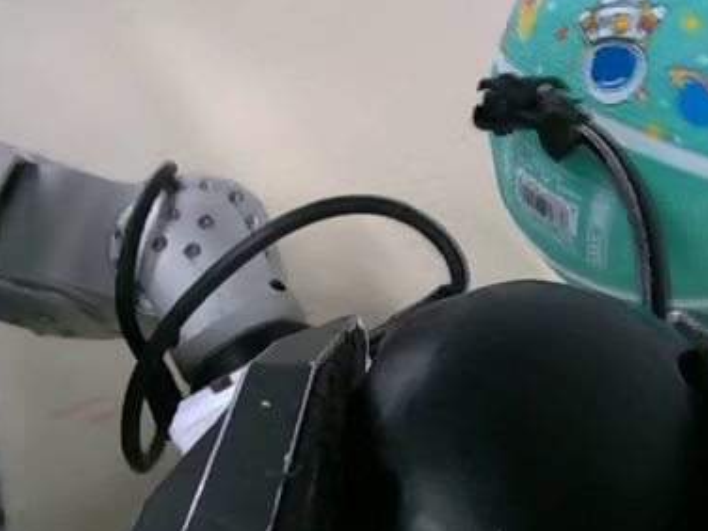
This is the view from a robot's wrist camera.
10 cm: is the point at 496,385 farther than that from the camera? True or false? False.
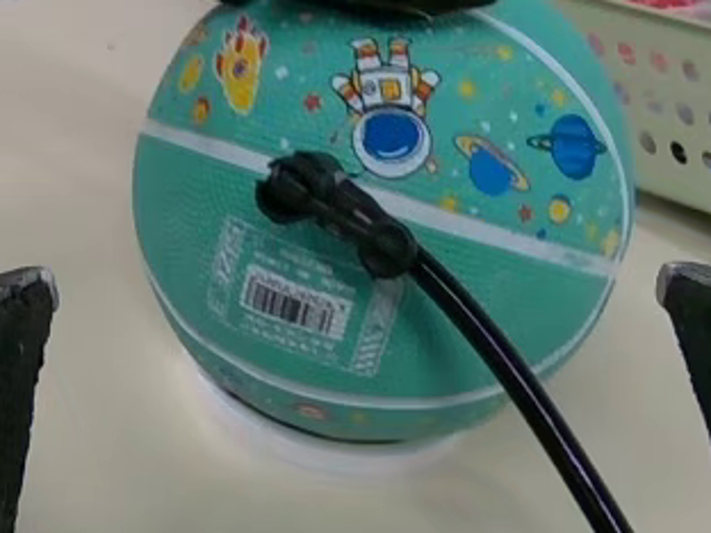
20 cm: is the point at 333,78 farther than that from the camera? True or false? True.
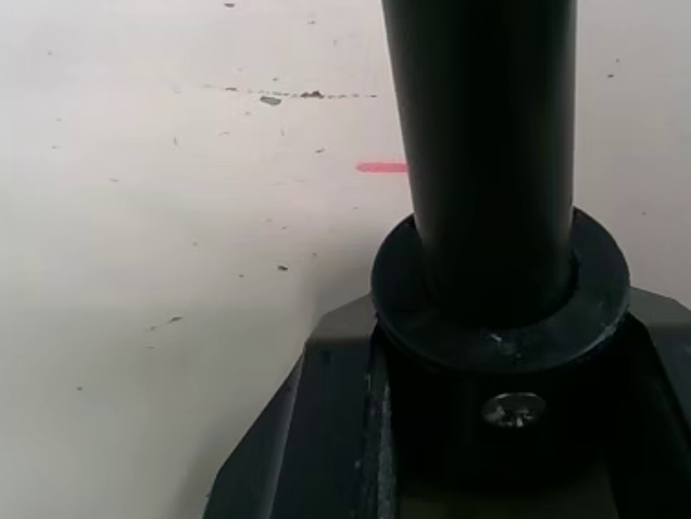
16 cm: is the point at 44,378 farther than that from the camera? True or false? False.
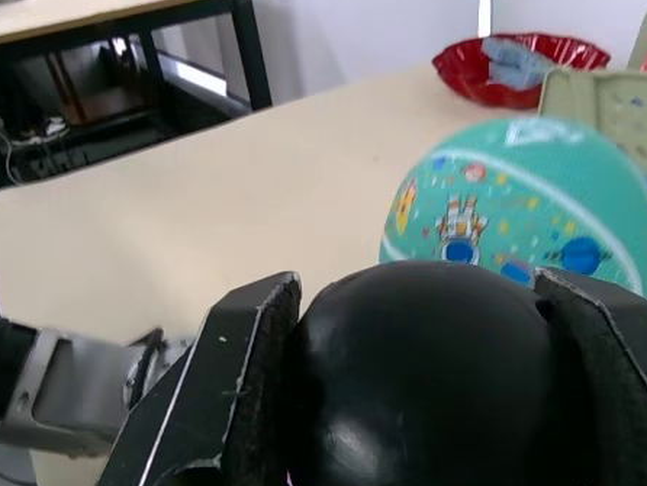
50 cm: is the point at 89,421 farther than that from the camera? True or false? False.
